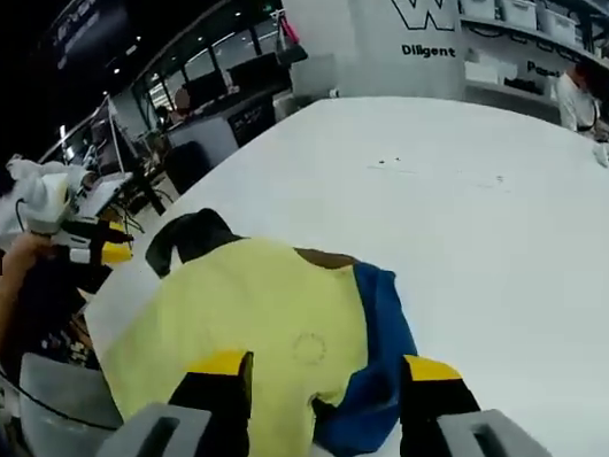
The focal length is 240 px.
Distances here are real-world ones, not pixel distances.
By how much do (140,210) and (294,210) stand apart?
11.948 ft

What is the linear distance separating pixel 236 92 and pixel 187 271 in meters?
3.171

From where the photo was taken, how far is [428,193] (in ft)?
1.113

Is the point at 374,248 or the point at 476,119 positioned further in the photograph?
the point at 476,119

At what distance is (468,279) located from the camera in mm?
217

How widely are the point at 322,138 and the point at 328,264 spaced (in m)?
0.438

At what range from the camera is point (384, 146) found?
1.614 ft

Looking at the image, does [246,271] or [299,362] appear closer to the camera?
[299,362]

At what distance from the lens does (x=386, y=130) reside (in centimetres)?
56.1

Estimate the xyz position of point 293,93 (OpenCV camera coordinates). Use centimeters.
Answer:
(-12.5, -133.3, 212.2)

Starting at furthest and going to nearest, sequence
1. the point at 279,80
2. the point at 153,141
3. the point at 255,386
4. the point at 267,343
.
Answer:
the point at 153,141, the point at 279,80, the point at 267,343, the point at 255,386

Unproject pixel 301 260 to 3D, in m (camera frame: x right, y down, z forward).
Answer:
(-0.004, 0.039, 0.301)

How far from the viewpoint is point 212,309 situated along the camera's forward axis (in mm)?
279

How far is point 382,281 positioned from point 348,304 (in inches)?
1.67

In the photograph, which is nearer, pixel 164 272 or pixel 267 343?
pixel 267 343

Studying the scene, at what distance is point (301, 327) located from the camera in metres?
0.232

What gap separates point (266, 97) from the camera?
2.104m

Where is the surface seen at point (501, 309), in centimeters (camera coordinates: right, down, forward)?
(20.2, 8.0, 17.7)

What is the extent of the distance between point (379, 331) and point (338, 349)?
0.048m

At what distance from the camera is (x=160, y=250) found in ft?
1.347

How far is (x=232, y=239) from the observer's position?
36.5 centimetres

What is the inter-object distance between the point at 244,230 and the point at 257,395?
26.3 cm

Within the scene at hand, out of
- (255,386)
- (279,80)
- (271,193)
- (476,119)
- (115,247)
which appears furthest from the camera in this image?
(279,80)
